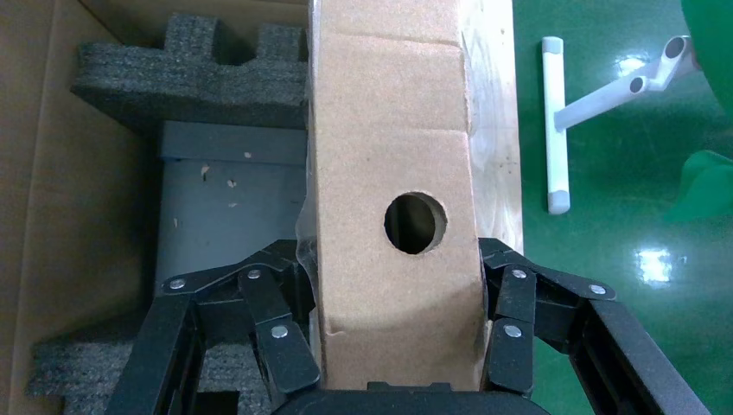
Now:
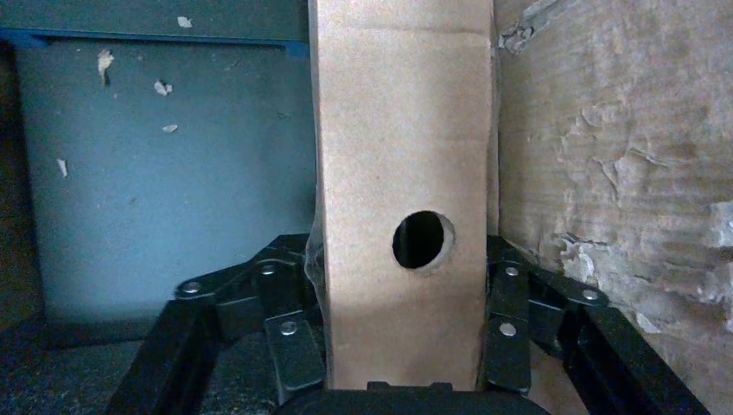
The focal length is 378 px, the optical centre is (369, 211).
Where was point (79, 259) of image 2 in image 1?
[175, 273]
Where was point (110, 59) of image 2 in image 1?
[207, 168]
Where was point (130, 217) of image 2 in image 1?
[204, 251]
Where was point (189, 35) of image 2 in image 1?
[248, 159]
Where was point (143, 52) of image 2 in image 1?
[224, 165]
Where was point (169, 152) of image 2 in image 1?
[230, 218]
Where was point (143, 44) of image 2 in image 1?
[225, 161]
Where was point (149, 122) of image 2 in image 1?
[222, 201]
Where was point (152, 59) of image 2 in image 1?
[228, 169]
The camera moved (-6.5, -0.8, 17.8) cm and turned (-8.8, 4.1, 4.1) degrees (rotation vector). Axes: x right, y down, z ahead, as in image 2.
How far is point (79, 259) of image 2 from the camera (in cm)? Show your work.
In image 1: (175, 273)
Lens distortion: small
Corrected for the turn = (175, 273) rotated by (8.8, -4.1, -4.1) degrees = (146, 231)
Shift in x = 146 - 79 = 67 px
Pixels from centre = 146 - 369 = -223 px
Depth = (focal length * move right - pixels from centre * move ahead) / shift = (378 * (-6.5) - (-223) * 17.8) / 67 = (-2457 - (-3969.4)) / 67 = 1512.4 / 67 = 22.6 cm
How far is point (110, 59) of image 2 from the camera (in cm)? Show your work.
In image 1: (207, 168)
Lens distortion: small
Corrected for the turn = (207, 168) rotated by (8.8, -4.1, -4.1) degrees = (164, 119)
Shift in y = 119 - 59 = 60 px
Pixels from centre = 119 - 211 = -92 px
Depth = (focal length * move down - pixels from centre * move ahead) / shift = (378 * (-0.8) - (-92) * 17.8) / 60 = (-302.4 - (-1637.6)) / 60 = 1335.2 / 60 = 22.3 cm
